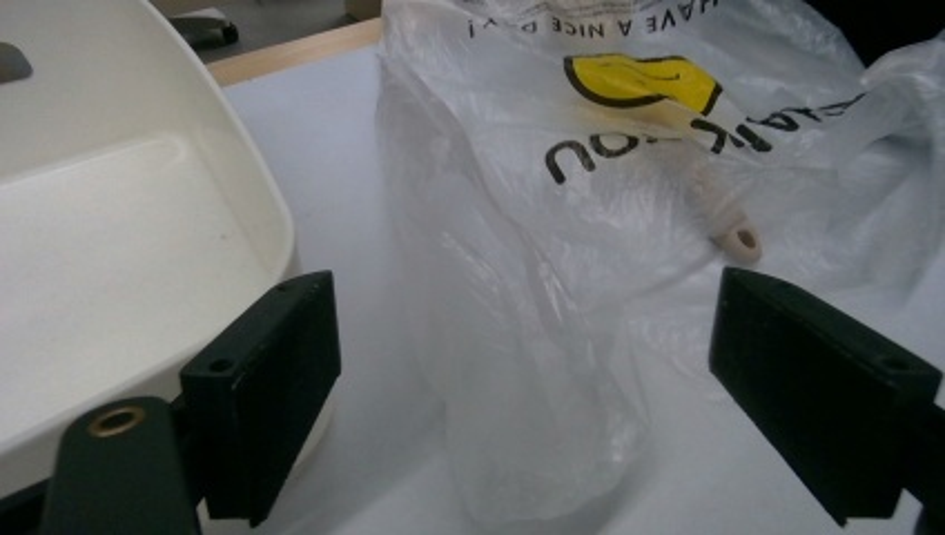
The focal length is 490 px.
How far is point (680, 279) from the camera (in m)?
0.24
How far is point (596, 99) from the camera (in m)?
0.35
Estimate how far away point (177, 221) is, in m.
0.27
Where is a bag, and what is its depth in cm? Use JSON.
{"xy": [631, 143], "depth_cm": 31.8}
